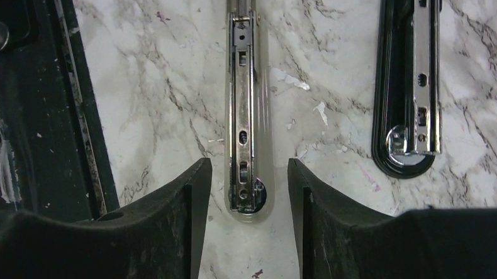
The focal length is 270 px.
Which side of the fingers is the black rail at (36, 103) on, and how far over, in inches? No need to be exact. 8in to the left
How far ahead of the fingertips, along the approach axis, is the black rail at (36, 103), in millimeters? Approximately 89mm
